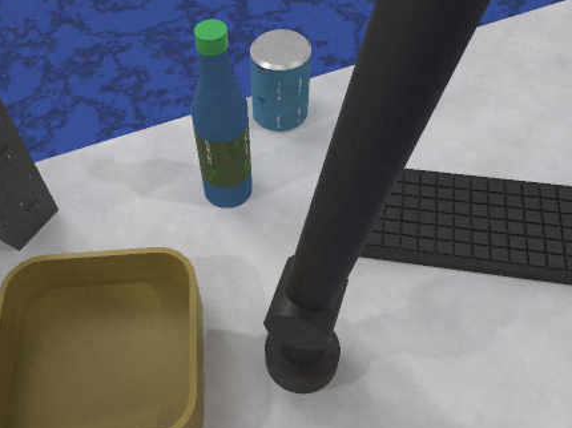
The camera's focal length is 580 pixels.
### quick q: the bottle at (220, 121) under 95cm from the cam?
yes

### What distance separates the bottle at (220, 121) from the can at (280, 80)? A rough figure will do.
14cm

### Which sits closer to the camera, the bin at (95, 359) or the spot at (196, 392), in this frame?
the spot at (196, 392)

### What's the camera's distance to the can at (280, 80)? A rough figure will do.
70cm

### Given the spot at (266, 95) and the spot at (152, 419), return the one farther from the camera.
the spot at (266, 95)

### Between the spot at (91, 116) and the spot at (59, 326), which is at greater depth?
the spot at (91, 116)

